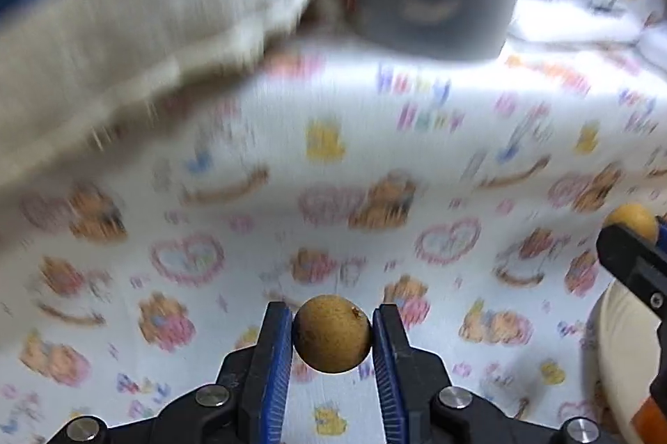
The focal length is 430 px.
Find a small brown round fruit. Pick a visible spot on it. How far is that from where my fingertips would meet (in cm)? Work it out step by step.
Where the fingertips would meet: pixel (326, 316), depth ≈ 13.1 cm
Small brown round fruit: pixel (331, 329), depth ≈ 12.0 cm
Forward = object depth - fingertip depth = 12.0 - 13.1 = -1.1 cm
Right of the fingertips ≈ 0.1 cm
Down from the fingertips ≈ 0.1 cm
Total distance = √(forward² + right² + down²) = √((-1.1)² + 0.1² + 0.1²) = 1.1 cm
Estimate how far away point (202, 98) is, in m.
0.158
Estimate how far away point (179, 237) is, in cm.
20.5
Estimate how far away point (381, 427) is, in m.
0.196
